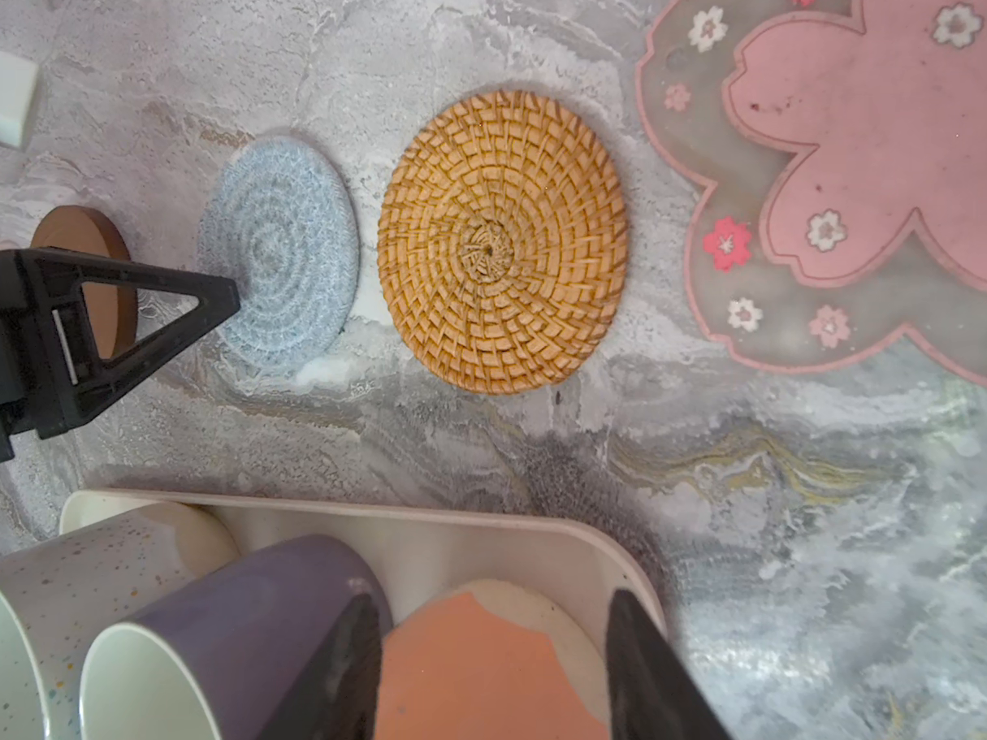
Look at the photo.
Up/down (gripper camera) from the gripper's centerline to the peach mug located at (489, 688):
down
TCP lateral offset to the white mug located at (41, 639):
left: 16.6 cm
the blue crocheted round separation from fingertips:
21.3 cm
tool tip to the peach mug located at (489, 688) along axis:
2.9 cm
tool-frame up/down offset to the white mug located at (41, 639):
down: 10.8 cm
